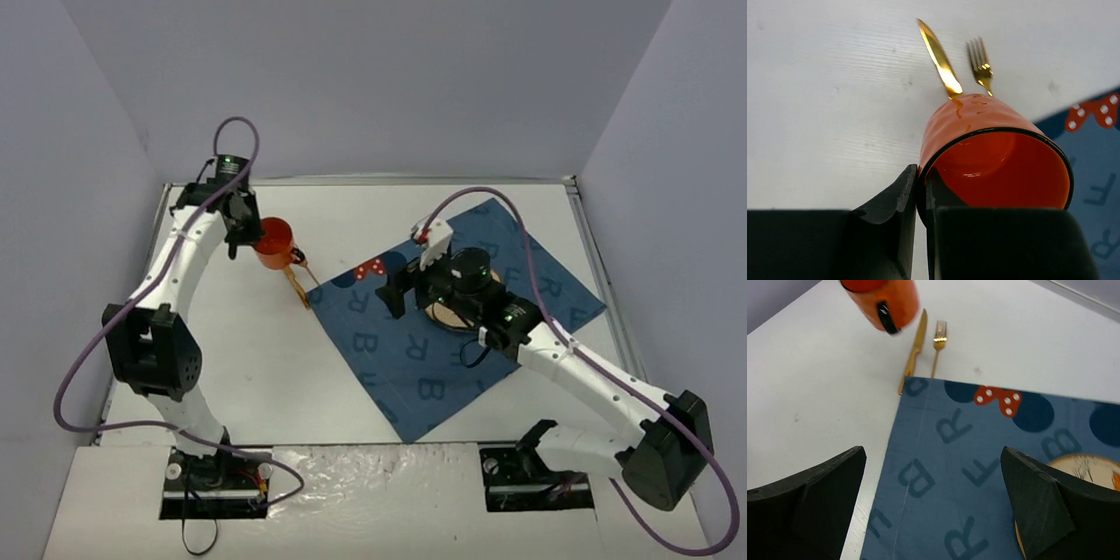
Is the cream plate near <1091, 466> positioned to the left or right of the gripper in this frame? Reply in plain English.
=> Right.
does the red dotted bow near <1008, 403> fall within 0.7 m of gripper tips
(Y/N)
=> Y
how far do the fingers have to go forward to get to the cream plate near <1091, 466>
Reply in plain English.
=> Close to 0.084 m.
